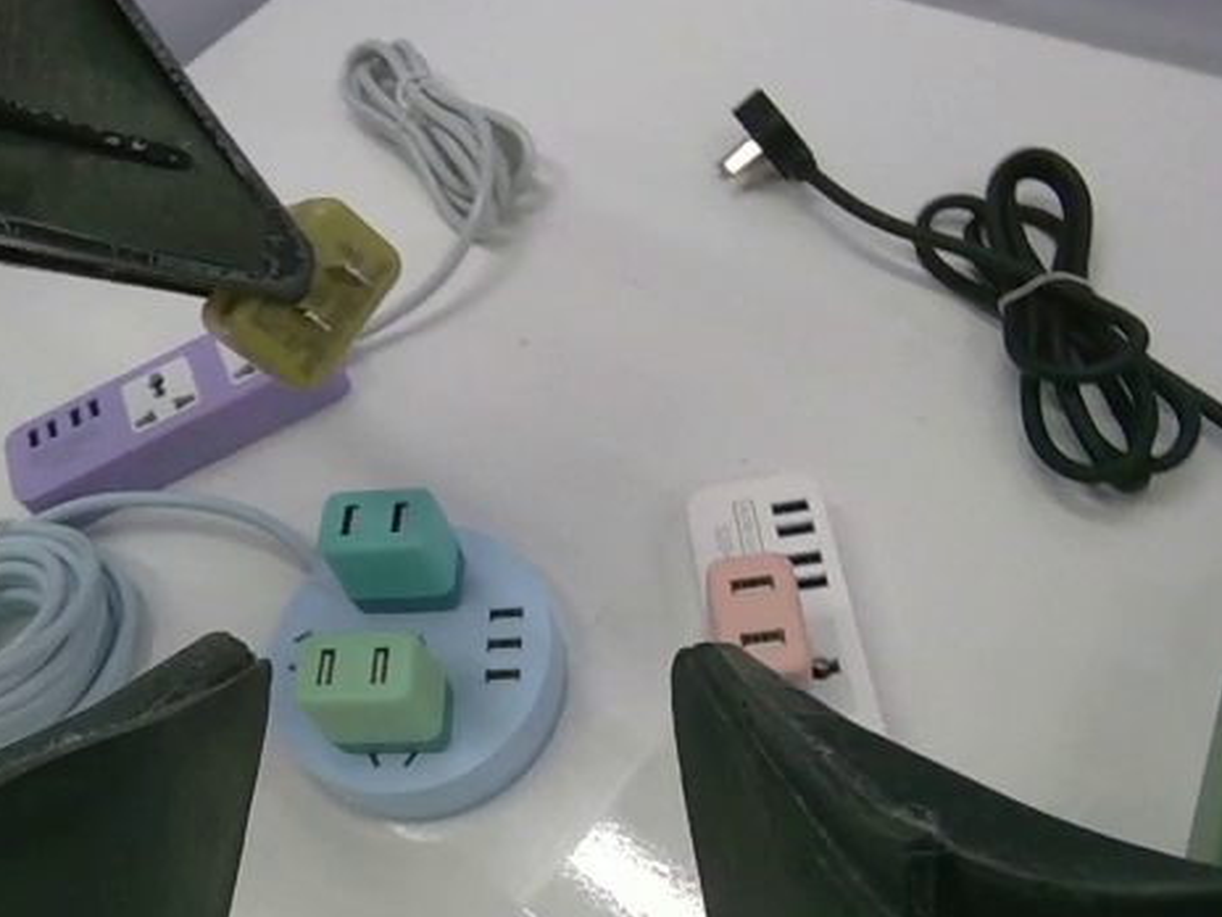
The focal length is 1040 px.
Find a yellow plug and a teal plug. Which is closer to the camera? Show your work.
Yellow plug: pixel (338, 259), depth ~ 23.5 cm
Teal plug: pixel (385, 546), depth ~ 34.3 cm
Depths: 23.5 < 34.3
Answer: yellow plug
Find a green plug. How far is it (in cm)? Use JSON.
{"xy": [364, 689], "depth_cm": 31.6}
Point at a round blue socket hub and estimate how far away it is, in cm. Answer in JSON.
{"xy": [438, 776], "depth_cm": 34.5}
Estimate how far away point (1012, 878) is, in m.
0.063
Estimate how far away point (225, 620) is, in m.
0.434
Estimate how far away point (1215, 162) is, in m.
0.443
